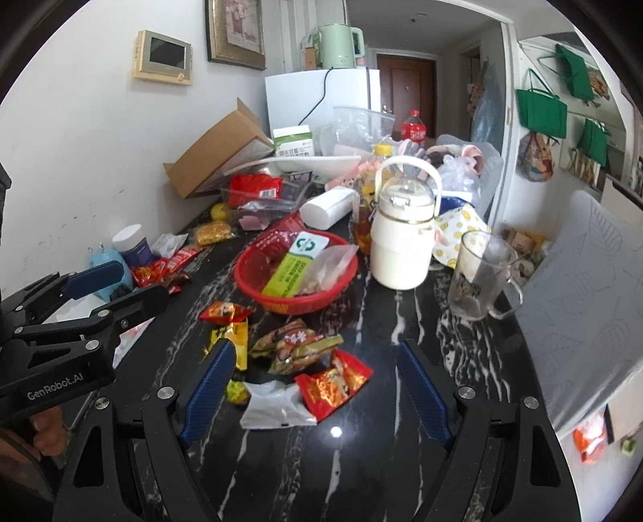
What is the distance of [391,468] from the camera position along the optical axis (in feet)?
0.572

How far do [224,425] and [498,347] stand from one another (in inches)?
14.20

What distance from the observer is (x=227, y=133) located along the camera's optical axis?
454 mm

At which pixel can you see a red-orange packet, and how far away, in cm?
(333, 382), 23.5 cm

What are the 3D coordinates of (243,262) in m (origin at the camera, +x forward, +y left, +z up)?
(0.369, 0.112, 0.019)

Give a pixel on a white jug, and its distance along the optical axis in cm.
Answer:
[402,236], 30.9 cm

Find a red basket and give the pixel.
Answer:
(254, 290)

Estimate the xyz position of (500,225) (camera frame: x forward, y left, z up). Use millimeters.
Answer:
(1618, -1530, 411)

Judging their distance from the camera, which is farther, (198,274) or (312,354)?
(198,274)

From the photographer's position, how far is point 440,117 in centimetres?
268.4

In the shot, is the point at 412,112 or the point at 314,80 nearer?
the point at 412,112

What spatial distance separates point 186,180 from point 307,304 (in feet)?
1.413

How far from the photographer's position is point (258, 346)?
10.97 inches

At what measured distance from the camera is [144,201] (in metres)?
0.481

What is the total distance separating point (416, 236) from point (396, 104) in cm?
375.8

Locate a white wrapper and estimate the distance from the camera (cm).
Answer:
(277, 406), 21.4 cm

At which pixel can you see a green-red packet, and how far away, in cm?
(299, 347), 24.1 cm

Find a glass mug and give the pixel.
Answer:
(479,278)

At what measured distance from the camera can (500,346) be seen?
26.4 cm

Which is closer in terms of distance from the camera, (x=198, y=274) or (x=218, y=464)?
(x=218, y=464)

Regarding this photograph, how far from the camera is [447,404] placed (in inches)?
2.62

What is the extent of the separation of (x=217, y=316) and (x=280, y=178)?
0.402 m

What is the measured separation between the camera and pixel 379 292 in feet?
1.225
